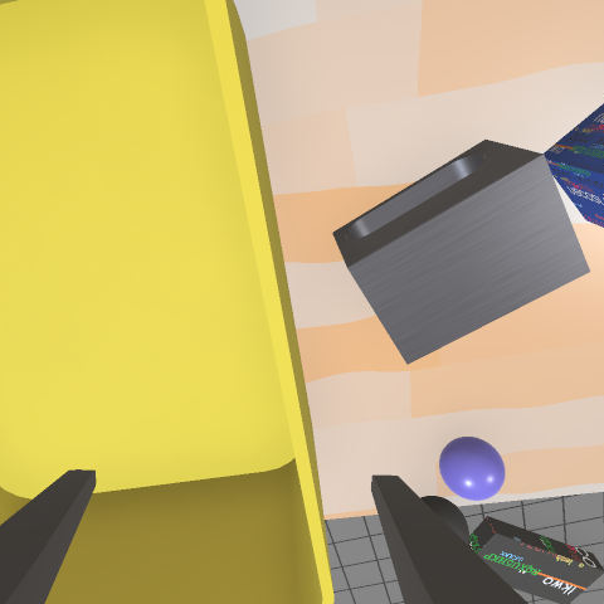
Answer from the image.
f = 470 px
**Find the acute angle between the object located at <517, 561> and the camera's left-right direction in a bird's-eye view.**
about 26 degrees

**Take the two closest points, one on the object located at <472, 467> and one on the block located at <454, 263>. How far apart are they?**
about 10.1 centimeters

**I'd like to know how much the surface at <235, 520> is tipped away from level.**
about 90 degrees

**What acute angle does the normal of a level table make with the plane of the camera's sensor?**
about 65 degrees

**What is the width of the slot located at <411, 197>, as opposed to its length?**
about 2.8 centimeters

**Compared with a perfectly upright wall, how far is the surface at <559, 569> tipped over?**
about 90 degrees

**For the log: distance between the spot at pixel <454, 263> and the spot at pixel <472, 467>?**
about 15.1 centimeters

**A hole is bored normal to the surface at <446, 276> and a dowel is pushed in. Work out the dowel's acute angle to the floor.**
about 90 degrees

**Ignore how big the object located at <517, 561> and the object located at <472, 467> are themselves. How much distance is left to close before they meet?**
about 5.4 centimeters

